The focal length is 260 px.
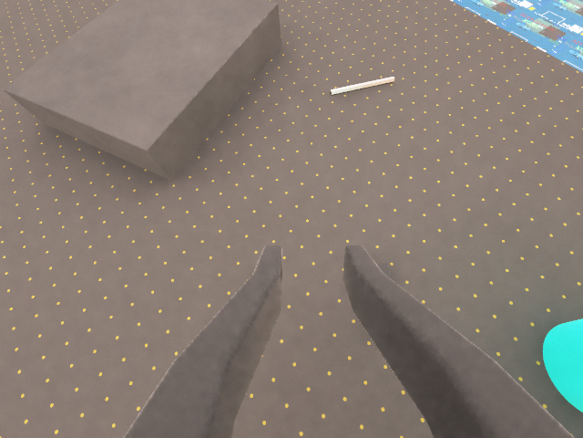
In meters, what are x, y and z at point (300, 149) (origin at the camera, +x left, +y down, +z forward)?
(-0.009, -0.070, 0.260)

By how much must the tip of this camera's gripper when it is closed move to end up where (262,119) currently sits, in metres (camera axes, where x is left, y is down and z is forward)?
(0.042, -0.131, 0.147)

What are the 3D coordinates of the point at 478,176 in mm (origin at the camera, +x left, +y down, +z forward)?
(-170, -39, 235)

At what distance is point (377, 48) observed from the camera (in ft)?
1.05

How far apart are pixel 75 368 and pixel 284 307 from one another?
0.16m

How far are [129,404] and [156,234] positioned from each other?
125 millimetres

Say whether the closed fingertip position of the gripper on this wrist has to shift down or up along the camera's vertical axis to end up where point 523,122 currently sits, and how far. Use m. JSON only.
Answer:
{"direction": "up", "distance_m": 0.119}

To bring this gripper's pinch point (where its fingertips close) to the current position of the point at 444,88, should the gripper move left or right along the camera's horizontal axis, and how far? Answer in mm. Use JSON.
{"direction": "right", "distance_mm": 157}

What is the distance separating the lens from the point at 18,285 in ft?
0.71

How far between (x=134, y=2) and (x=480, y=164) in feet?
1.40

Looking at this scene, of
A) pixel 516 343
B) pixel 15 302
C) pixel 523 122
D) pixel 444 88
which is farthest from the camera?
pixel 444 88

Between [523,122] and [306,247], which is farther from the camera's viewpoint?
[523,122]

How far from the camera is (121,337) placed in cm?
19.4

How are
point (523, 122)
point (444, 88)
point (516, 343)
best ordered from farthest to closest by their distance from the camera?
1. point (444, 88)
2. point (523, 122)
3. point (516, 343)

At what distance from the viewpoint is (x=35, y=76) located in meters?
0.26

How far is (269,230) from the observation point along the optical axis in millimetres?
224

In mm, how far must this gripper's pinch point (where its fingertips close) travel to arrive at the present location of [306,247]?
83

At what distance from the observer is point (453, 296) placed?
193mm

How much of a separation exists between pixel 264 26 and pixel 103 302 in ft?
1.03

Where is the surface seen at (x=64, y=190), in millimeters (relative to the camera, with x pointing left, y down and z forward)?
(225, -28, 256)

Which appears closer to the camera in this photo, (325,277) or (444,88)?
(325,277)

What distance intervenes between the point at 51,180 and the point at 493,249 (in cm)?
41.4

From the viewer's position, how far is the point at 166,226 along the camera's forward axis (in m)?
0.23

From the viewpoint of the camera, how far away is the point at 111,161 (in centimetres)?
26.7

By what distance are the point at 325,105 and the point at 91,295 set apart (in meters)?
0.28

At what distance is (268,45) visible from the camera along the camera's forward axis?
1.006 feet
